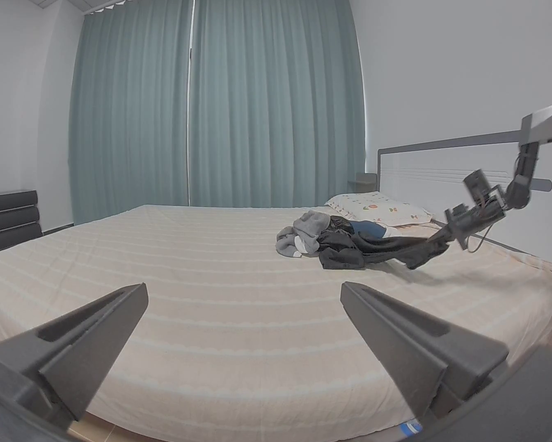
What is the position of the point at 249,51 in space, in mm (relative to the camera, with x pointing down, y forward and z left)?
(-1589, 1599, 201)

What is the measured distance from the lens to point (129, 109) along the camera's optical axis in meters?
1.65

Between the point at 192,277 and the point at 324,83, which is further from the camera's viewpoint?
the point at 324,83

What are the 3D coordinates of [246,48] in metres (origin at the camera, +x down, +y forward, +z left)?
(-1.623, 1.589, 0.232)

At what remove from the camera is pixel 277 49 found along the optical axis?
1.61 meters

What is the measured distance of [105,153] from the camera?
174.3cm

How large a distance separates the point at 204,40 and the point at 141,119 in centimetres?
103.7

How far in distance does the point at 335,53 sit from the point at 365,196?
4.651 feet

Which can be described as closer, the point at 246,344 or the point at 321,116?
the point at 246,344

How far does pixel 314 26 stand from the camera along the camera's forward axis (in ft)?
5.13

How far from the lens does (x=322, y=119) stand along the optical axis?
1.82 meters

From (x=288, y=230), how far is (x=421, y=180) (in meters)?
0.90

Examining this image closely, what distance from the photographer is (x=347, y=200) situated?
141.8 centimetres

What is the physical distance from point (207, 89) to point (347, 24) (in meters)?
1.60

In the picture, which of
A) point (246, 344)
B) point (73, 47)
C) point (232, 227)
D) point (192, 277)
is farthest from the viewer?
point (73, 47)

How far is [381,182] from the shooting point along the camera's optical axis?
63.03 inches

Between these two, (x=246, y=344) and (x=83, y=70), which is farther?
(x=83, y=70)

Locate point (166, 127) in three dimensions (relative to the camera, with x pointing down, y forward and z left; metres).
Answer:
(-0.880, 1.731, 1.041)

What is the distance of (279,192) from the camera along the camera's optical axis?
1.96 meters

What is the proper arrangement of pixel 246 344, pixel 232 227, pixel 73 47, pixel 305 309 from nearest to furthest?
1. pixel 246 344
2. pixel 305 309
3. pixel 232 227
4. pixel 73 47

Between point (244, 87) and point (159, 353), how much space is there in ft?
6.59

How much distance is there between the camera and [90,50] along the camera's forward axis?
1.39 metres

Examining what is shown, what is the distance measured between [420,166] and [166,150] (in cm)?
206.4
